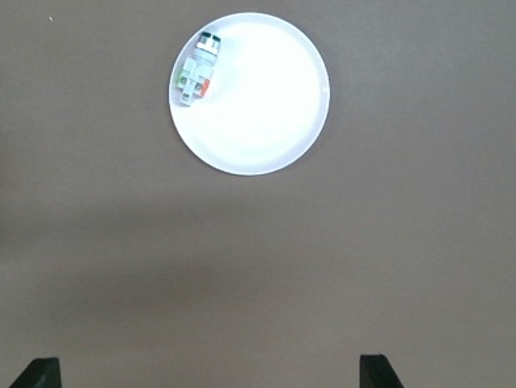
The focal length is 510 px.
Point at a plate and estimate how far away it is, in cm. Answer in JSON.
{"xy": [259, 114], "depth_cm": 59.8}
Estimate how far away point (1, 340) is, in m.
0.64
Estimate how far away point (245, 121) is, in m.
0.60
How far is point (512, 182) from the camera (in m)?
0.60
